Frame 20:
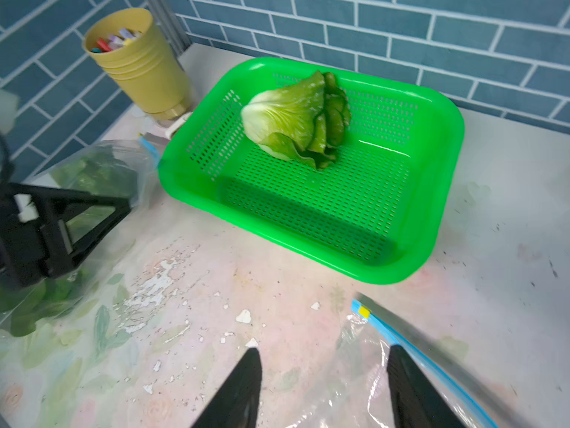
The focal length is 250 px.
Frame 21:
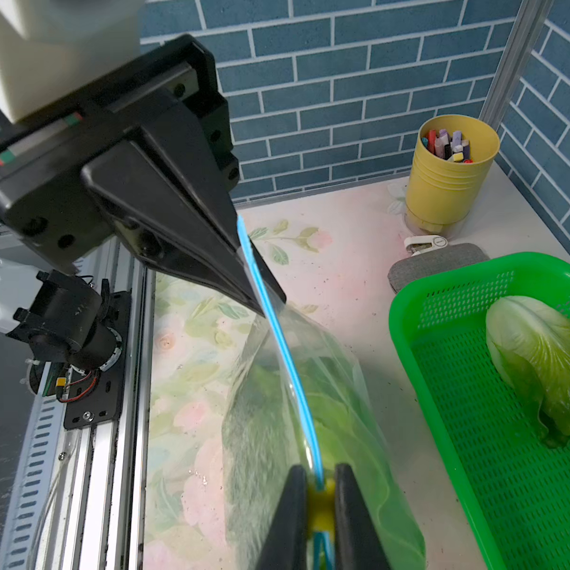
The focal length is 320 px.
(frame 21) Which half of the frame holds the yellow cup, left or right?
Right.

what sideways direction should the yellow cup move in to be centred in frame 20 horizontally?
Right.

